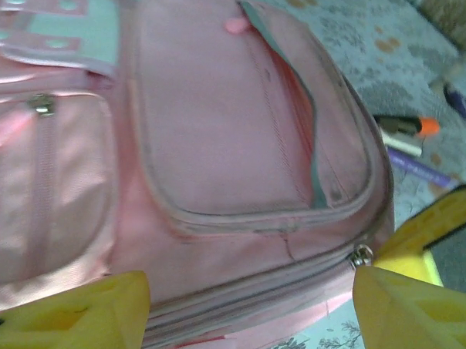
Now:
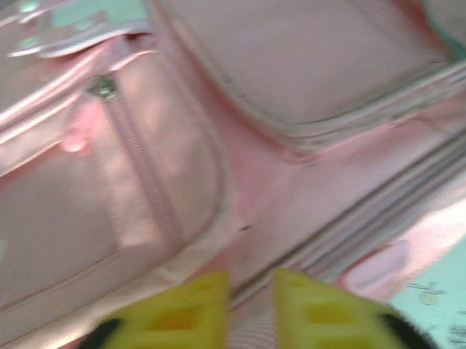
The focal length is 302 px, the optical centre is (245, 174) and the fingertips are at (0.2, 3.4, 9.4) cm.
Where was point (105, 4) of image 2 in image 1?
[86, 33]
